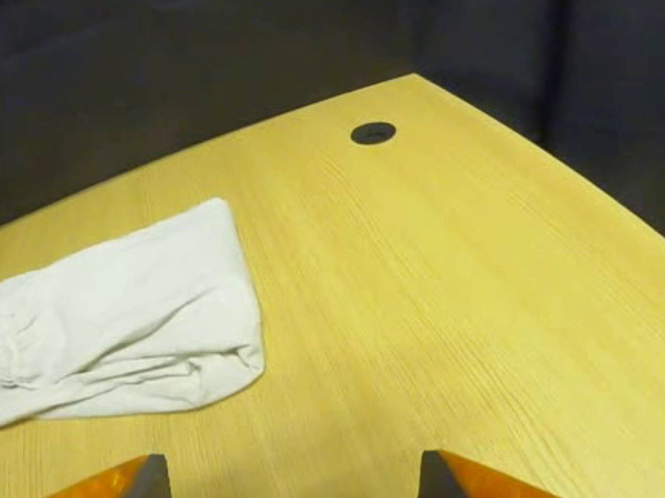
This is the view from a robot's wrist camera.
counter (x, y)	(521, 335)
